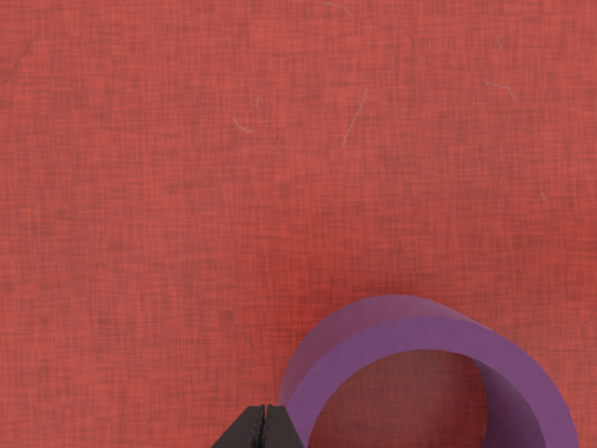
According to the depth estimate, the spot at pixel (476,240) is 7.9 in from the camera.
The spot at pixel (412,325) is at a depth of 6.0 in.
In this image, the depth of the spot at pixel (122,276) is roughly 7.8 in.
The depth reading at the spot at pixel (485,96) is 7.9 in.
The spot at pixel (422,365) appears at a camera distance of 7.9 in.
